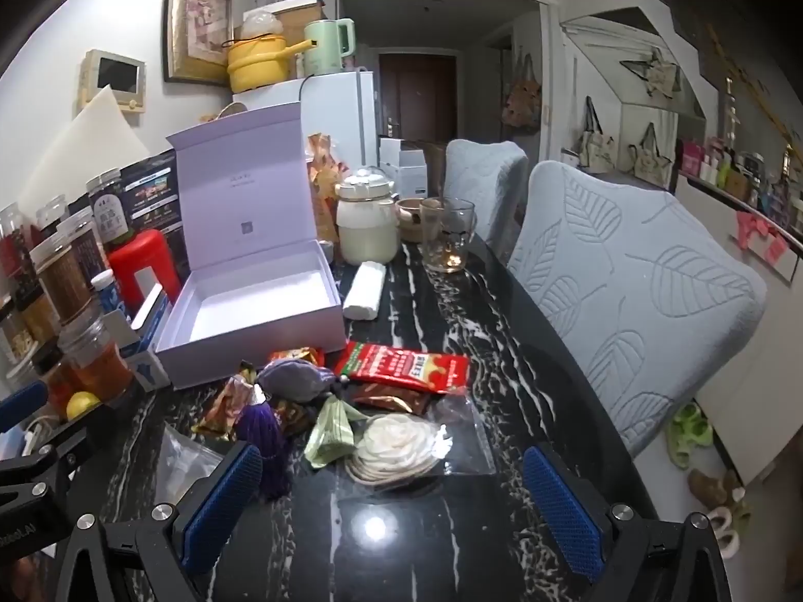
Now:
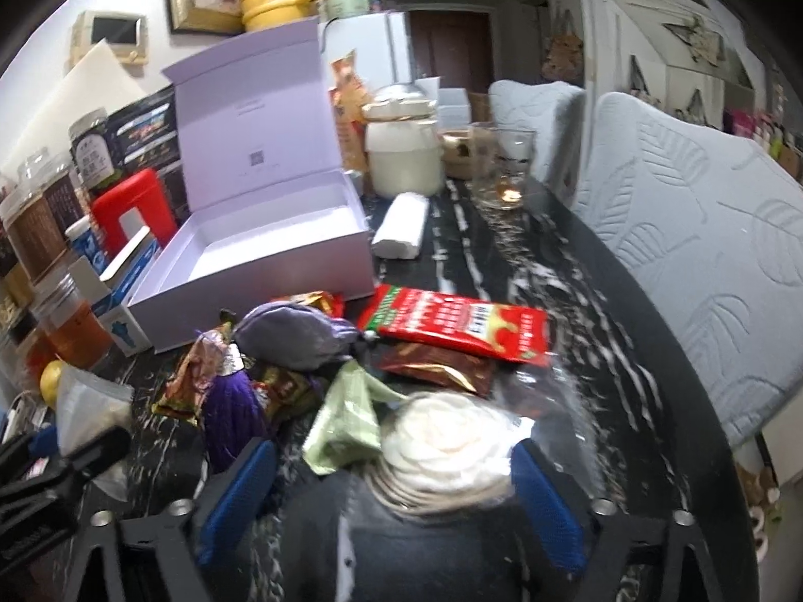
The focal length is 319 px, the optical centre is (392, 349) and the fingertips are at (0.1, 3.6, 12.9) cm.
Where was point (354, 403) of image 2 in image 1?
[338, 420]
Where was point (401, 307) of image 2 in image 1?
[364, 359]
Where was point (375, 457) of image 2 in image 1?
[351, 454]
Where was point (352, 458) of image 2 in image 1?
[336, 456]
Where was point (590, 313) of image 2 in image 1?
[505, 356]
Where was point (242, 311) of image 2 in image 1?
[257, 362]
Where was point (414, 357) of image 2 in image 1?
[374, 392]
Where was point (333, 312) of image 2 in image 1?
[318, 362]
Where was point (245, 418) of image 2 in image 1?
[269, 432]
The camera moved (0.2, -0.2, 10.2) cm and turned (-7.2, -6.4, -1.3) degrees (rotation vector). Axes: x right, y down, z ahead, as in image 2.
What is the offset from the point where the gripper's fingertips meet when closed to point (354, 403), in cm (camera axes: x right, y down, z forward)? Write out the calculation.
Match in image 1: (338, 420)
Lens distortion: too large to triangulate
Depth ≈ 14.9 cm
Right of the camera = (x − centre x) × depth / focal length = (354 − 392) × 14.9 / 319 = -1.8 cm
Down from the camera = (y − centre y) × depth / focal length = (403 − 349) × 14.9 / 319 = 2.5 cm
Offset = (right, down, depth) − fingertips = (-1.8, 2.5, 14.9) − (0.1, 3.6, 12.9) = (-1.9, -1.1, 2.0) cm
Between the fingers? no
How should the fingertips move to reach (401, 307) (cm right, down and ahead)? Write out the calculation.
Match in image 1: (364, 359)
Lens distortion: too large to triangulate
Depth ≈ 23.2 cm
Right of the camera = (x − centre x) × depth / focal length = (401 − 392) × 23.2 / 319 = 0.7 cm
Down from the camera = (y − centre y) × depth / focal length = (307 − 349) × 23.2 / 319 = -3.1 cm
Offset = (right, down, depth) − fingertips = (0.7, -3.1, 23.2) − (0.1, 3.6, 12.9) = (0.6, -6.7, 10.3) cm
Between the fingers? no
